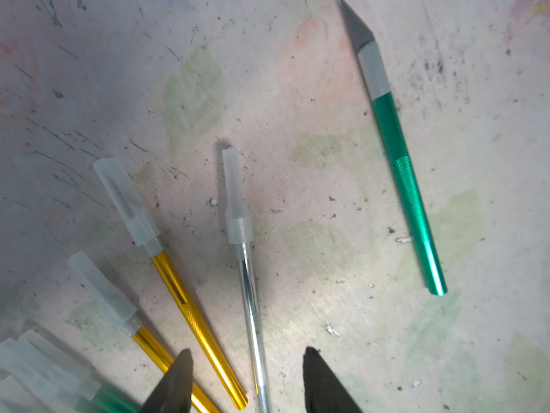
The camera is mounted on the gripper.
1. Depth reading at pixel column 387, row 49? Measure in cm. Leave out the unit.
11.1
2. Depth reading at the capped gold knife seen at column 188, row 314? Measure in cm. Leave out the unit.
11.2
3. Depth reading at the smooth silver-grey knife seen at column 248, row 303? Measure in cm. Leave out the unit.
11.7
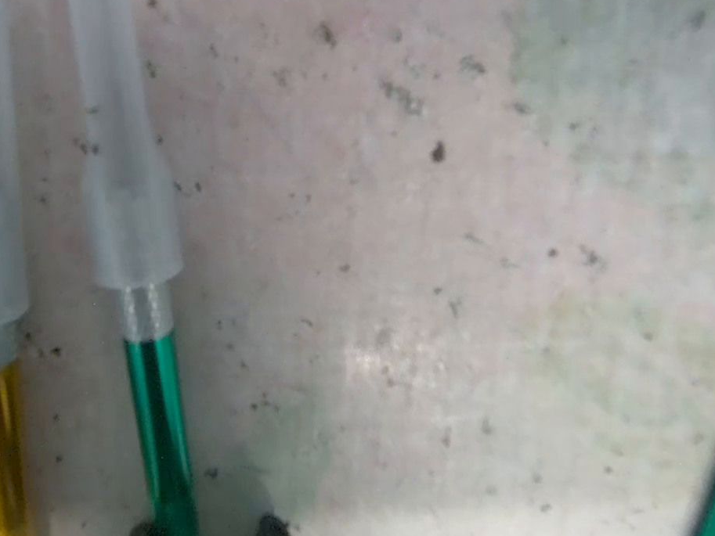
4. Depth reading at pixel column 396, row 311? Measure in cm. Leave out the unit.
8.8
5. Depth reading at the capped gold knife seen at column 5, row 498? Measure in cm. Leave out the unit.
7.2
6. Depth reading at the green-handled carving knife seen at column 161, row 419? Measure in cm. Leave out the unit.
7.9
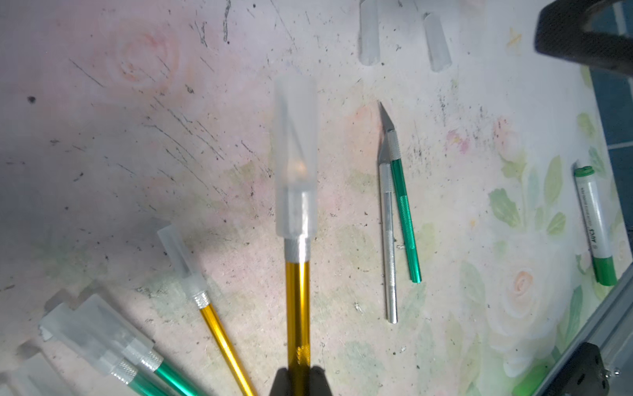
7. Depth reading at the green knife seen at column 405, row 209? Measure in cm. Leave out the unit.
20.7
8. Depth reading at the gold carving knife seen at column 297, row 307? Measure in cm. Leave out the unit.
8.8
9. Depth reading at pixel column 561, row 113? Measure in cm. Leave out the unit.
30.5
